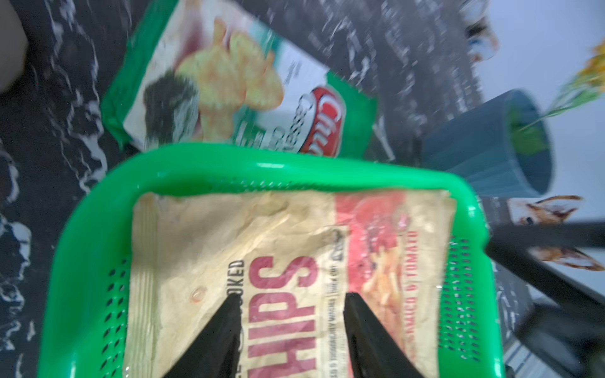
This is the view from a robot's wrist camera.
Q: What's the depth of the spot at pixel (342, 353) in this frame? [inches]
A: 6.7 in, roughly.
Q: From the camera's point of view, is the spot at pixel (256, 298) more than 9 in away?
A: no
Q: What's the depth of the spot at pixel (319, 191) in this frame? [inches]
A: The spot at pixel (319, 191) sits about 6.8 in away.
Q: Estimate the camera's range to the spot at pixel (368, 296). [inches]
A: I'd say 7.3 in.
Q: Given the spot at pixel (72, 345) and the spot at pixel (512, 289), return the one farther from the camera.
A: The spot at pixel (512, 289) is deeper.
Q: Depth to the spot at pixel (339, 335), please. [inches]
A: I'd estimate 6.8 in.
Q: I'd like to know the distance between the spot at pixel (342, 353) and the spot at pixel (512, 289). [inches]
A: Straight line: 20.0 in.
